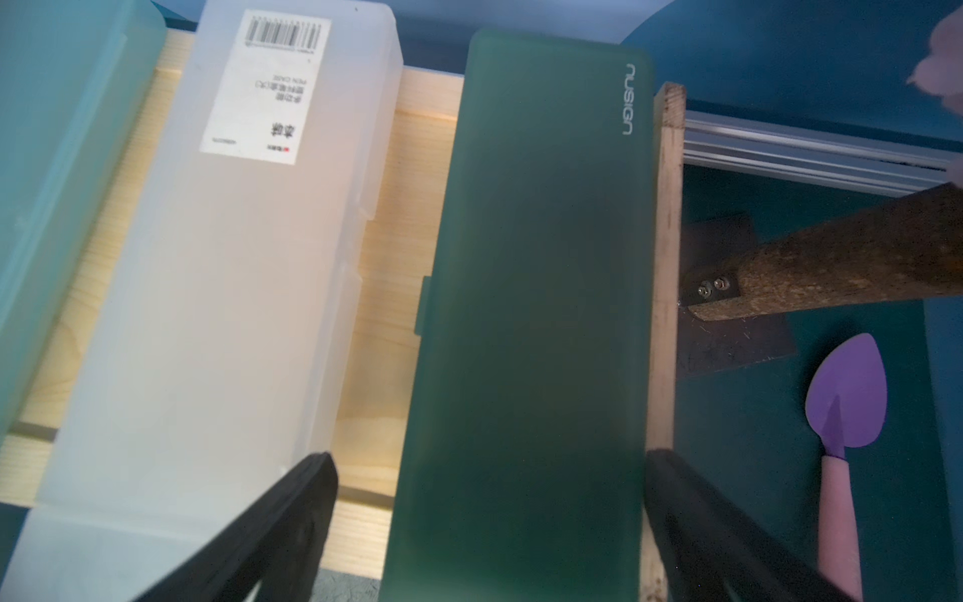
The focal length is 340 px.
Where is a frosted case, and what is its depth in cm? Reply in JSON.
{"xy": [219, 260], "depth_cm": 11.5}
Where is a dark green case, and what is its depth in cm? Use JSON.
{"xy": [531, 313], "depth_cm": 11.0}
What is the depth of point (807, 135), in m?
0.280
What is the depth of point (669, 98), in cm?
14.4
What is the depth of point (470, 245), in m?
0.113
